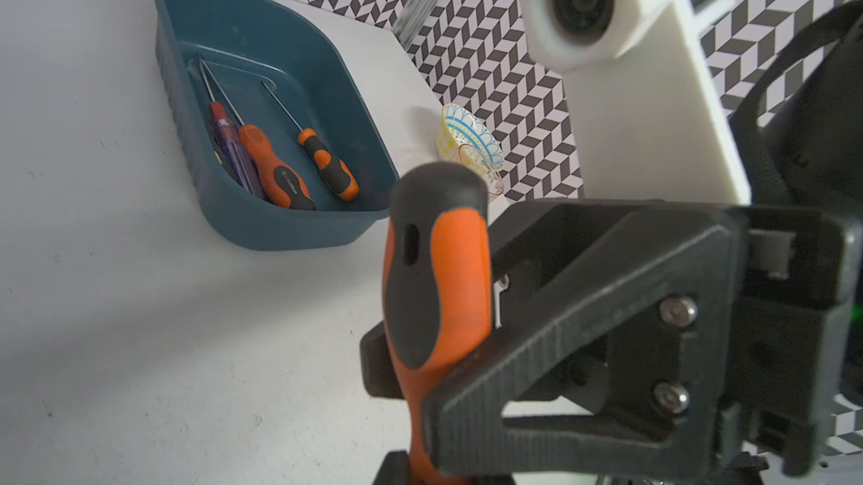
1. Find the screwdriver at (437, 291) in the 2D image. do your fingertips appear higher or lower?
Lower
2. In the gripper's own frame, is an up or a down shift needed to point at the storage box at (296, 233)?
Down
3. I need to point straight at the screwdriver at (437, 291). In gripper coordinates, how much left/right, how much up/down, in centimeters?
0.5 centimeters to the right, then 3.8 centimeters up
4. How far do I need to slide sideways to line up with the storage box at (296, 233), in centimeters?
9.3 centimeters to the left
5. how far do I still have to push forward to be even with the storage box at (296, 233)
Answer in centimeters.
Around 20.2 centimeters
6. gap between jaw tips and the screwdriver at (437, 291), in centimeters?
Around 3.9 centimeters
